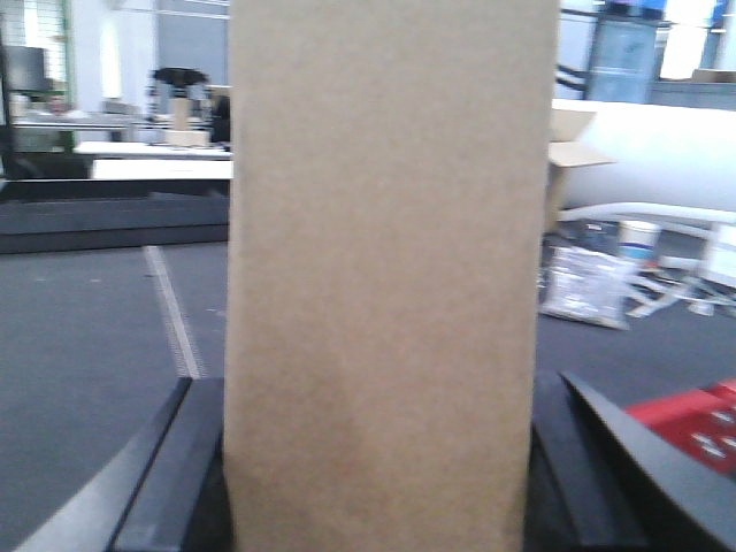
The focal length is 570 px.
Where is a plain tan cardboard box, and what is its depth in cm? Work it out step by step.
Location: (392, 120)
Edges: (230, 273), (535, 277)
Apparent size = sqrt((535 - 230)^2 + (277 - 273)^2) = 305 px
Physical size: about 4.7 cm
Distance from the camera = focal length * physical size / apparent size = 570 * 4.7 / 305 = 8.8 cm
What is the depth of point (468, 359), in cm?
8.8
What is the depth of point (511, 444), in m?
0.089
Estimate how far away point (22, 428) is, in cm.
60.6
